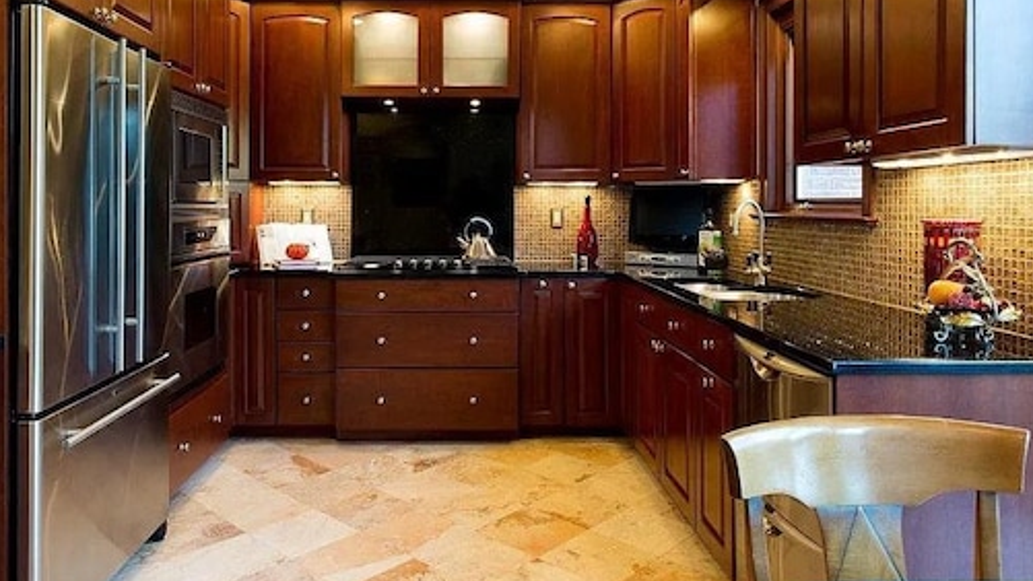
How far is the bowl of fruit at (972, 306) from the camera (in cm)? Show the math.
Opposite edges: (972, 239), (972, 359)
Actual size ≈ 30.7 cm
Size in pixels = 359 − 239 = 120 px
Focal length ≈ 710 px
Distance = focal length × actual size / size in pixels = 710 × 30.7 / 120 = 181.6 cm
